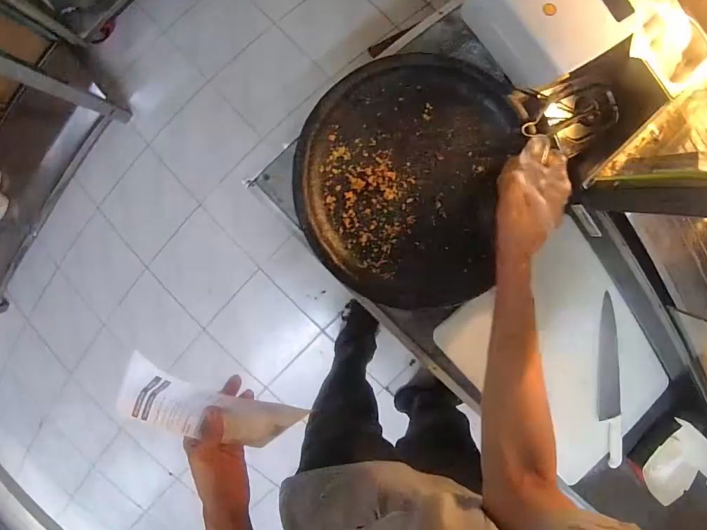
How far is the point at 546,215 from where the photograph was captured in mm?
472

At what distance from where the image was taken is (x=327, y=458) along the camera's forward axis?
2.204 feet

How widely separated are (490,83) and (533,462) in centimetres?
52.6

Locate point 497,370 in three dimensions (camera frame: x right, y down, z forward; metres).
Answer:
(0.155, 0.115, 0.444)

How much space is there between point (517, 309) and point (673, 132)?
36.7cm

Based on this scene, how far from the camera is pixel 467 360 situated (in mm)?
624

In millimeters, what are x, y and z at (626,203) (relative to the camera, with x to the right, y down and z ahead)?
(347, -83, 474)

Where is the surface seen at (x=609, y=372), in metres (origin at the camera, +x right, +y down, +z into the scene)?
(0.454, 0.195, 0.665)

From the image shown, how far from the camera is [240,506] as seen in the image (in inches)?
16.79

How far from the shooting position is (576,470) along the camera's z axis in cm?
66.2

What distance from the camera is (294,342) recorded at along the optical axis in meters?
1.44

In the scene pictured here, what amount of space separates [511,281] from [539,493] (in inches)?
9.21

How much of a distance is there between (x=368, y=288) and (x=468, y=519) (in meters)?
0.33

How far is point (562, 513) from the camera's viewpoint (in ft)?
0.98

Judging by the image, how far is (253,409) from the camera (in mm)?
471

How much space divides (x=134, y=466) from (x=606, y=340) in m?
1.68

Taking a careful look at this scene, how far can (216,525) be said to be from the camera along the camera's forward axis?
15.91 inches
